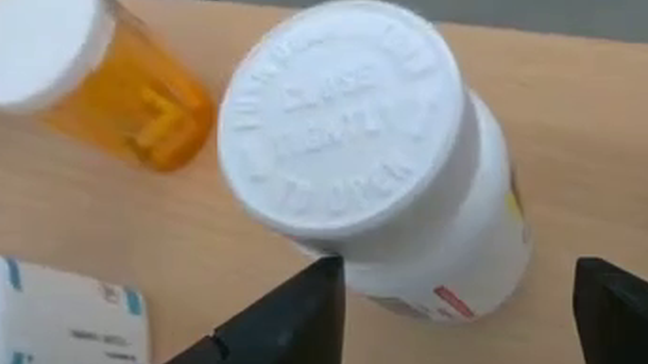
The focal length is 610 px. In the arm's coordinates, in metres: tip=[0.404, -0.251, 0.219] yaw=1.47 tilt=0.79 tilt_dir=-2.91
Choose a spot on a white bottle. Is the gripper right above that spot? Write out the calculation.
White bottle: at (376, 172)
Spot straight below the gripper: (529, 330)
Error right in the picture ≈ -0.009 m
Error up in the picture ≈ 0.013 m
Picture right, in the arm's axes = (cos(yaw), sin(yaw)) = (cos(1.47), sin(1.47)) = (0.101, 0.995)
Picture up, in the arm's axes = (-sin(yaw), cos(yaw)) = (-0.995, 0.101)
Move = error right × picture right + error up × picture up = -0.009 × (0.101, 0.995) + 0.013 × (-0.995, 0.101) = (-0.014, -0.008) m
Goal = tip + move = (0.404, -0.251) + (-0.014, -0.008) = (0.390, -0.259) m
Distance to move = √((-0.014)² + (-0.008)²) = 0.016 m
Lined up (within 0.02 m)? 0.016 < 0.02, so yes
